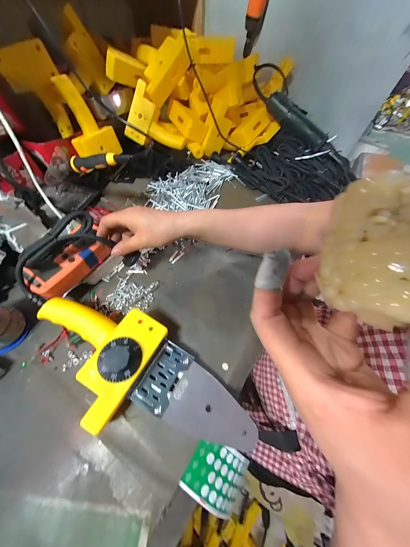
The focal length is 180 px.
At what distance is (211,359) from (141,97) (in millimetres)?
622

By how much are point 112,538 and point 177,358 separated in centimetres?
17.0

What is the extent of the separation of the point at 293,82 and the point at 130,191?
22.48 inches

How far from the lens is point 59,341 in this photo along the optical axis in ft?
0.888

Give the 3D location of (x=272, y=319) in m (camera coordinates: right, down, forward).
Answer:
(0.038, 0.026, 0.102)

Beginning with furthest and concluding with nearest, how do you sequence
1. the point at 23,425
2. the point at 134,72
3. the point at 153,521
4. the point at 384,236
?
the point at 134,72 > the point at 23,425 > the point at 153,521 > the point at 384,236

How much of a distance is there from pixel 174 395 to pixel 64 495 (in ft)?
0.460

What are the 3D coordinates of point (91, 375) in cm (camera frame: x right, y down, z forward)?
(-12.9, 11.6, 20.6)

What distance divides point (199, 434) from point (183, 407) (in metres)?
0.033

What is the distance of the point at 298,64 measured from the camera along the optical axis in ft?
1.567

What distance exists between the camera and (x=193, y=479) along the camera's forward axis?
0.685 ft

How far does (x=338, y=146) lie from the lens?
2.097ft

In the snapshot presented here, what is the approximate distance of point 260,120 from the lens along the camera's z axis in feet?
1.687

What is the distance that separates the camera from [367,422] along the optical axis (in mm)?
76

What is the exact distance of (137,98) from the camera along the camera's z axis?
0.457m

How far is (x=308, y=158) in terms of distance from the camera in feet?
1.565

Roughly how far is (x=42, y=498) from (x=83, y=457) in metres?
0.043

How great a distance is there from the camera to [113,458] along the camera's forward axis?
20.5 cm

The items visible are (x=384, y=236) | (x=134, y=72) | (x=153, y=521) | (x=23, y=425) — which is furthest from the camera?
(x=134, y=72)

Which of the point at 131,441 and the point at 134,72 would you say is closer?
the point at 131,441

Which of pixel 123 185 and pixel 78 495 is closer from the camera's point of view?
pixel 78 495

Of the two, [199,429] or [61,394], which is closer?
[199,429]

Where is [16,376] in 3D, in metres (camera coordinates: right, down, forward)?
(-0.258, 0.141, 0.248)
